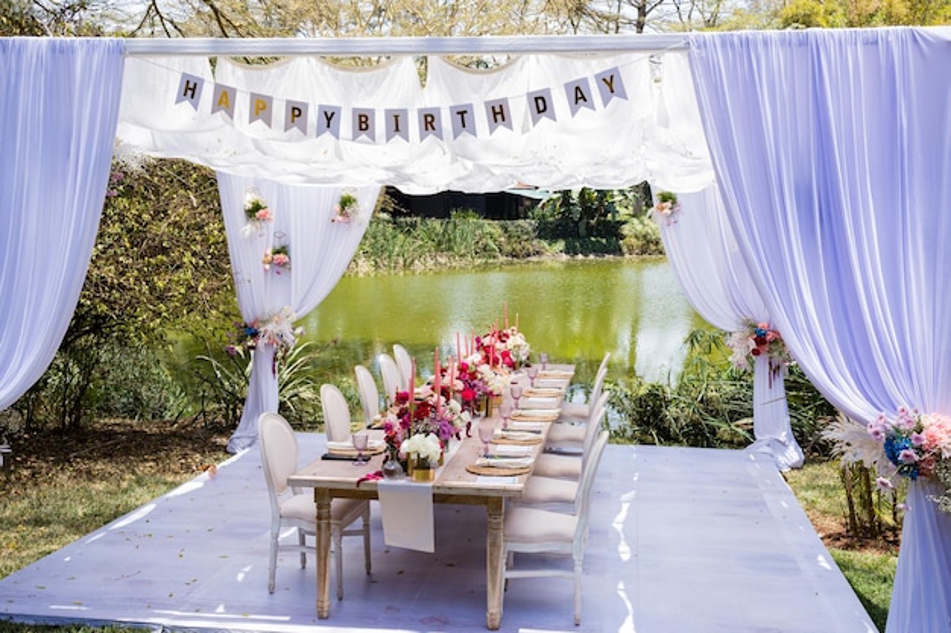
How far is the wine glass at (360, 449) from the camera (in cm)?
525.8
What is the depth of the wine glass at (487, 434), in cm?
546.9
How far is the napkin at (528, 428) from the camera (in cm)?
629.7
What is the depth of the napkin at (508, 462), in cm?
531.2
